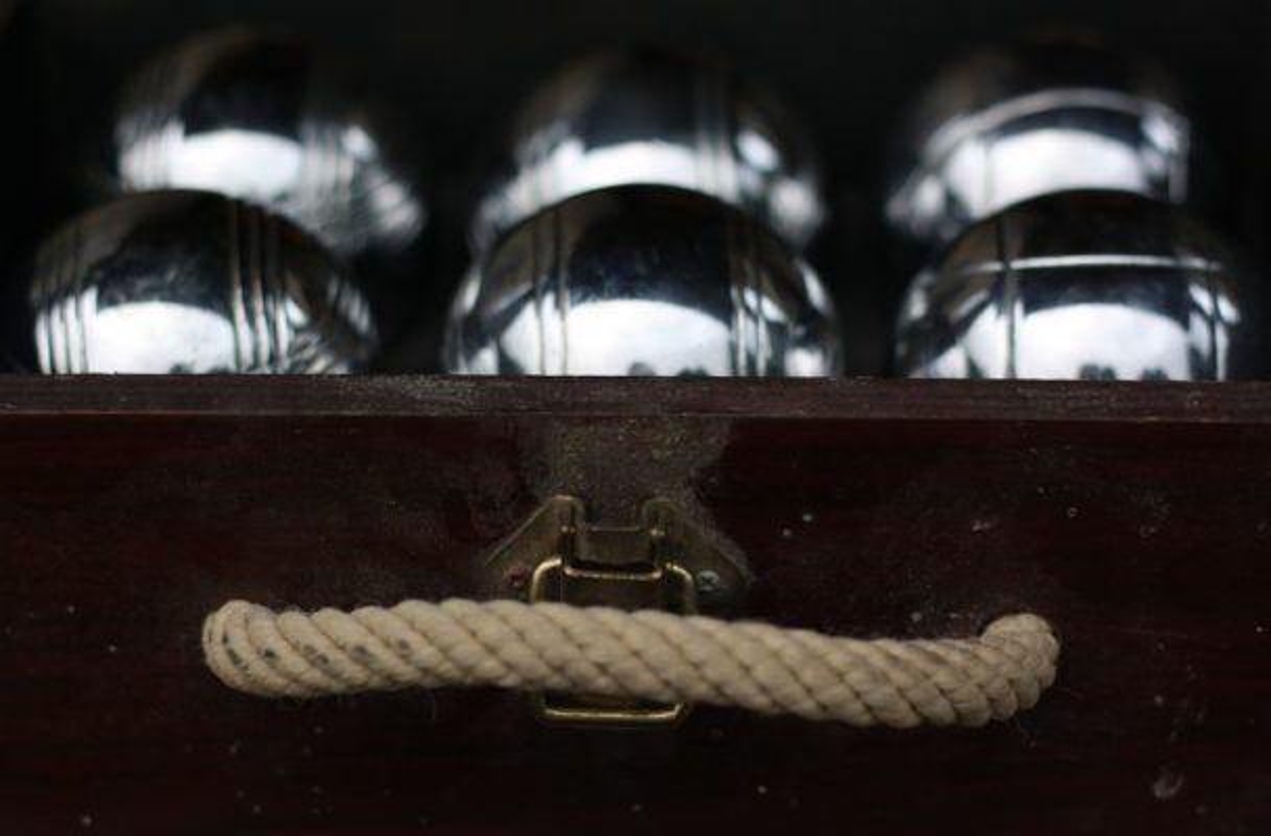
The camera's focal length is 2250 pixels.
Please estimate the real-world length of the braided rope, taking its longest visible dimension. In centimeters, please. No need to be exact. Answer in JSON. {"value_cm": 13}
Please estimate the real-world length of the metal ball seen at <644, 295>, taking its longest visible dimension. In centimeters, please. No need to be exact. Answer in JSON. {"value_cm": 7}
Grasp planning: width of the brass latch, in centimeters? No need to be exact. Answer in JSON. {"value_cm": 4}
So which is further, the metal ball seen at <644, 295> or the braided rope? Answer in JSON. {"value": "metal ball"}
